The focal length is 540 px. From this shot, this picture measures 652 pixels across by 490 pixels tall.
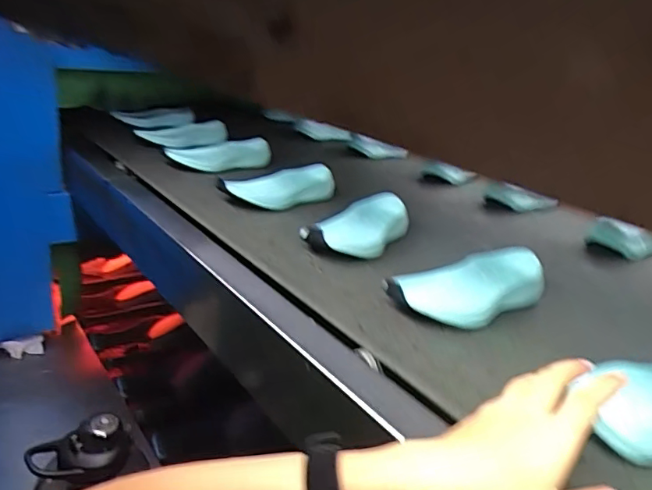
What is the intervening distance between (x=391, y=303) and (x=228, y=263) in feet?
0.640

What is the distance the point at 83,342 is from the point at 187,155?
568 millimetres

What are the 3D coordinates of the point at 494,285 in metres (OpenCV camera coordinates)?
(0.177, 0.042, 0.571)

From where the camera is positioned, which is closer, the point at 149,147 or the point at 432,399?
the point at 432,399

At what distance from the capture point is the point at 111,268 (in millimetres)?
1611

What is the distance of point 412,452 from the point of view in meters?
0.314

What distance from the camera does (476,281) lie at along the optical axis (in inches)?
22.60

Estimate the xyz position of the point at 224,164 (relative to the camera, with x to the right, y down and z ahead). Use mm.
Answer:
(-188, -149, 1005)

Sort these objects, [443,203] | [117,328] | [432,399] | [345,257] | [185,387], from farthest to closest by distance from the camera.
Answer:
[117,328], [185,387], [443,203], [345,257], [432,399]

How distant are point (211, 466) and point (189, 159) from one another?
0.765m

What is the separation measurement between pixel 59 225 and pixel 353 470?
102.9 cm

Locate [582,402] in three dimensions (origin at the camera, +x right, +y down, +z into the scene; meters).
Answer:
(0.155, 0.095, 0.328)

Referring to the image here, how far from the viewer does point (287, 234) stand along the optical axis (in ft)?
2.401

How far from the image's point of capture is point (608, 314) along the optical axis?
671 mm

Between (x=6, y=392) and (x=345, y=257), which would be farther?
(x=6, y=392)

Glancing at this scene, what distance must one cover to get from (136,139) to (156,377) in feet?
1.692

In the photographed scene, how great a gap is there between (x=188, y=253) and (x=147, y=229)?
15.5 cm

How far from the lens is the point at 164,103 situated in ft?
4.128

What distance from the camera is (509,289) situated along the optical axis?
0.561 meters

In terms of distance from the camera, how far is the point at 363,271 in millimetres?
639

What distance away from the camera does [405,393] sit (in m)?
0.432

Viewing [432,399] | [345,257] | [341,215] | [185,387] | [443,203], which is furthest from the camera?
[185,387]

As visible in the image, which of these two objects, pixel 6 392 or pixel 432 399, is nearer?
pixel 432 399
